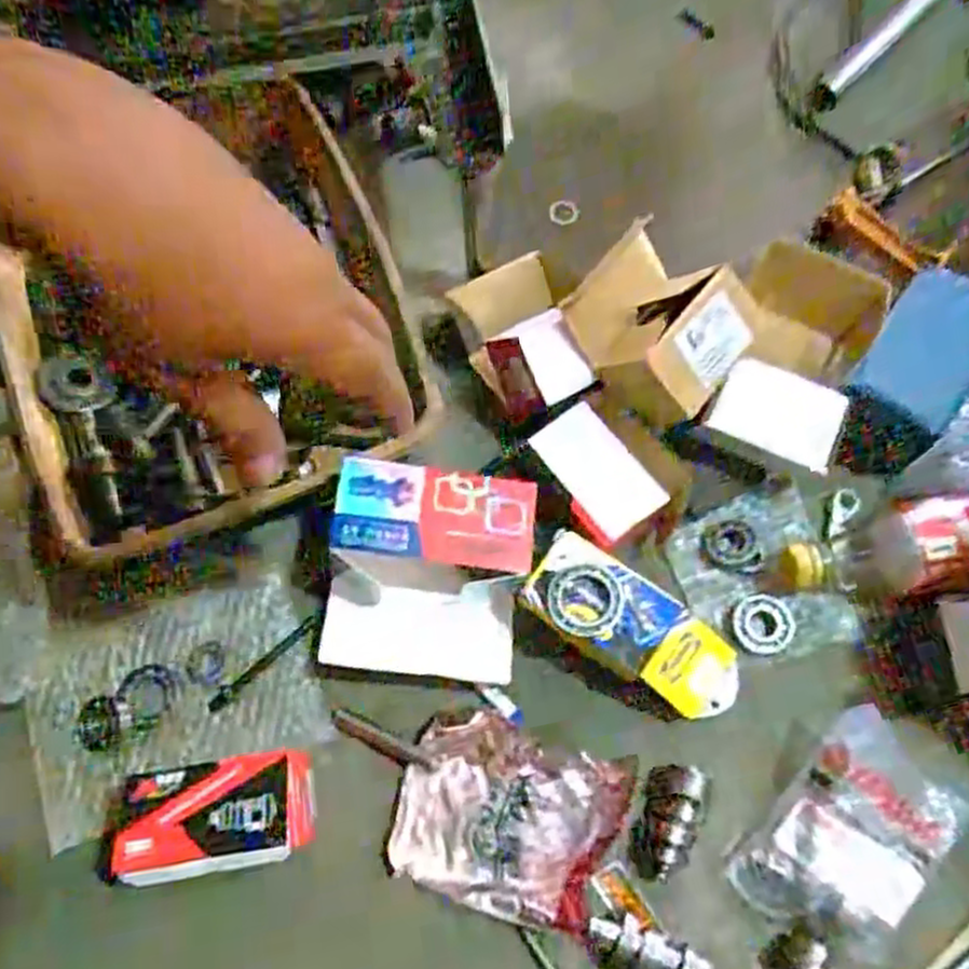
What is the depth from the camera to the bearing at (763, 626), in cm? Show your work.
Opposite edges: (729, 626), (797, 626)
Physical size across the view ≈ 4.5 cm
Size in the image = 797 − 729 = 68 px
Focal length ≈ 840 px
Depth = focal length × physical size ÷ size in the image = 840 × 4.5 ÷ 68 = 55.6 cm
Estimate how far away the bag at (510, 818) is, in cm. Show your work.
Opposite edges: (402, 774), (611, 854)
Physical size across the view ≈ 13.9 cm
Size in the image = √((611 − 402)² + (854 − 774)²) = 224 px
Depth = focal length × physical size ÷ size in the image = 840 × 13.9 ÷ 224 = 52.1 cm
